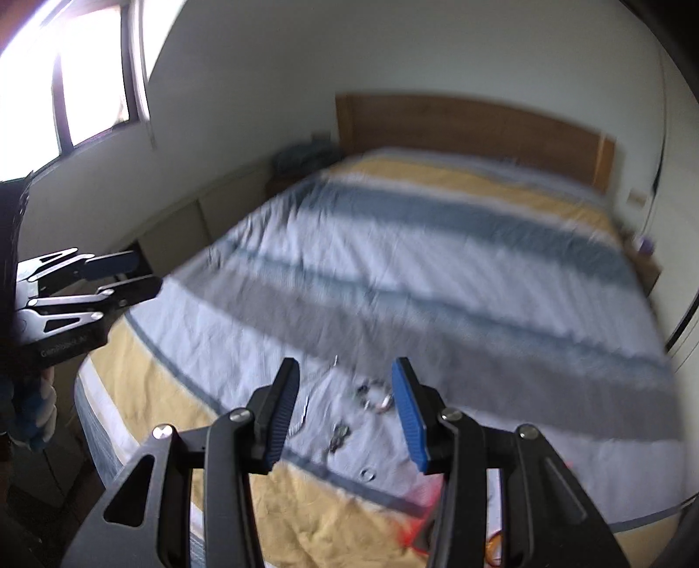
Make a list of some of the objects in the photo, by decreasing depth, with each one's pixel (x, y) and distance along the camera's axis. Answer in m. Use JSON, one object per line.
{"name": "wooden nightstand", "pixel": [276, 185], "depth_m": 1.790}
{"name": "wooden headboard", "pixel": [366, 122], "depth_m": 1.539}
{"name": "silver ring", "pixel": [367, 475], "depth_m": 0.348}

